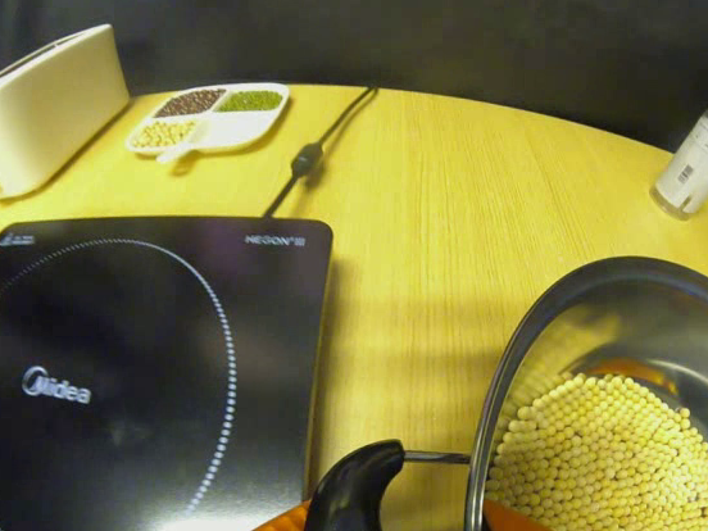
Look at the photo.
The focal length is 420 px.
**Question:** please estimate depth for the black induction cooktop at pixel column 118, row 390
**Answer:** 15.6 centimetres

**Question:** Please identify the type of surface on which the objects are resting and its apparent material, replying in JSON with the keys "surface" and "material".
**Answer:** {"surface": "table", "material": "light wood or wood-effect"}

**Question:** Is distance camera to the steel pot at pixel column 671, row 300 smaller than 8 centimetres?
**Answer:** no

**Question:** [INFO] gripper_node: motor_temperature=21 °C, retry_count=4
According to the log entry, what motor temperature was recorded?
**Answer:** 21 °C

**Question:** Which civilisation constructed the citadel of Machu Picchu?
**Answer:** The citadel of Machu Picchu was constructed by the Inca civilisation.

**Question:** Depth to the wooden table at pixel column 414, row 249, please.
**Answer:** 27.7 centimetres

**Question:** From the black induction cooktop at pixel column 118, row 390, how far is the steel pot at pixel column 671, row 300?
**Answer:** 27.0 centimetres

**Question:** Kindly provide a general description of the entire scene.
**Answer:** The photo shows a cooking-related arrangement set against a dark background. A black Midea cooktop is on the left, and a metal pot holding pale yellow beans is on the right. Further back are a white divided dish with beans of several colours, a cream-coloured appliance, a black cable and part of a cylindrical container.

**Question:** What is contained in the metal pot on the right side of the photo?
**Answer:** The metal pot contains a quantity of small, round, pale yellow beans.

